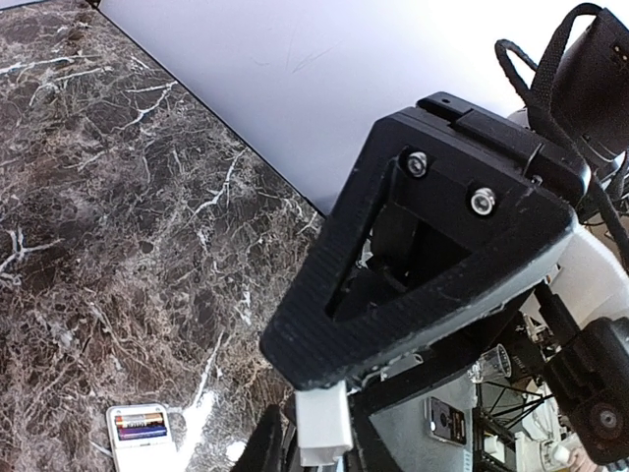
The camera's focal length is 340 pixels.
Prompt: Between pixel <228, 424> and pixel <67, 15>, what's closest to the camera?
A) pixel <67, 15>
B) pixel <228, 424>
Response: B

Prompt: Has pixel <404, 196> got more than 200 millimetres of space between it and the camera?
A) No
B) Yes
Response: A

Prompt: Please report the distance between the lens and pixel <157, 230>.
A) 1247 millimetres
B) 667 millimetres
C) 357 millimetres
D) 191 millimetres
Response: C

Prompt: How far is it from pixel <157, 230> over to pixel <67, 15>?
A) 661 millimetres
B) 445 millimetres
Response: B

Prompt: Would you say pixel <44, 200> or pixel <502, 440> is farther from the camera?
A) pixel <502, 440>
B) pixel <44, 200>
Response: A

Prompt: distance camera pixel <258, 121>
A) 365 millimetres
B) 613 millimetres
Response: B

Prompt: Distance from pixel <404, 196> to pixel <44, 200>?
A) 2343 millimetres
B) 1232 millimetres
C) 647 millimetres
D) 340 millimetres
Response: D

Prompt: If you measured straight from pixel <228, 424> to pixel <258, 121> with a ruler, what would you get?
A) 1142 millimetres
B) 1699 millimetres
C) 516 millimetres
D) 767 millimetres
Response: C

